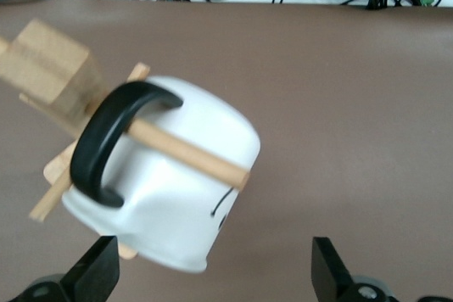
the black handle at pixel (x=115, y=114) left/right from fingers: left by 0.040 m
